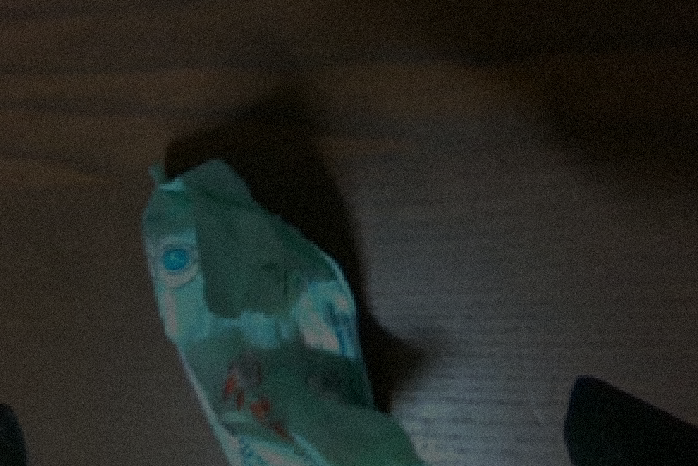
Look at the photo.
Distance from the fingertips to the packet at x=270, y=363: 0.05 meters.
